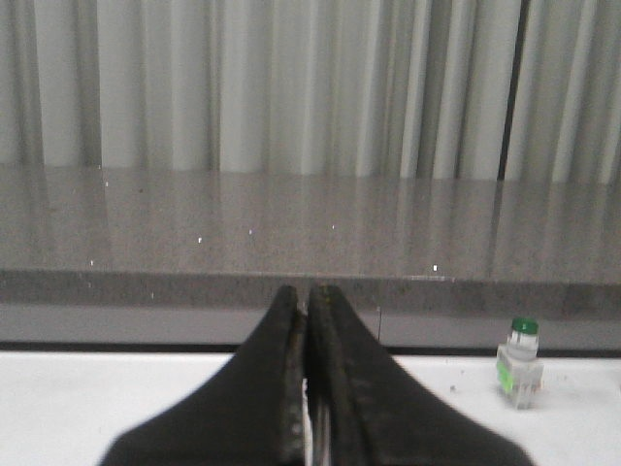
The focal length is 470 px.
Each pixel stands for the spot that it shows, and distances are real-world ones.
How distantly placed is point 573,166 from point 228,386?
128.9 cm

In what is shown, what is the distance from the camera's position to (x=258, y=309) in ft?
1.76

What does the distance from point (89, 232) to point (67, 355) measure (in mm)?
175

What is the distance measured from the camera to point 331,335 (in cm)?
9.0

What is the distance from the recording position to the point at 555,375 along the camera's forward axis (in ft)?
1.72

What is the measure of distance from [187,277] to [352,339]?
0.46 m

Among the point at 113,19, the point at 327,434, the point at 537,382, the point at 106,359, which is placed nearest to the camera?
the point at 327,434

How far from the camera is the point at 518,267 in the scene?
57.1cm

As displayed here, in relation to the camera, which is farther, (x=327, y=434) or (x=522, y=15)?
(x=522, y=15)

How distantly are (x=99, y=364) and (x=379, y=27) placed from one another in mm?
863

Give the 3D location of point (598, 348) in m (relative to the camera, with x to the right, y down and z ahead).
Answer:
(0.340, 0.162, 0.568)

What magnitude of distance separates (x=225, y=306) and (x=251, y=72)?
68.2 cm

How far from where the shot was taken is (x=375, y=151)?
1.13 m

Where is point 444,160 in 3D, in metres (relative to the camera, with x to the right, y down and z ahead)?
(0.321, -0.122, 1.146)

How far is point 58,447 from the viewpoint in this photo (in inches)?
15.51

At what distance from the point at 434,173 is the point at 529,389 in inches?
29.69

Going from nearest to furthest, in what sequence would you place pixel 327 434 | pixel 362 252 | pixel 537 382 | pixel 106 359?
pixel 327 434
pixel 537 382
pixel 106 359
pixel 362 252

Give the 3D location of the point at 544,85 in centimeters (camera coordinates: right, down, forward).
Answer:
(54.6, -29.3, 112.2)

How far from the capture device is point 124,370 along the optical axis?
1.661 ft

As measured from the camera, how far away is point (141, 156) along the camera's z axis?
1.13 meters

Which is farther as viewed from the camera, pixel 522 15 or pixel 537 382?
pixel 522 15

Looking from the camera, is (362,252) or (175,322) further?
(362,252)

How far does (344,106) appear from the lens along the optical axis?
112.8cm
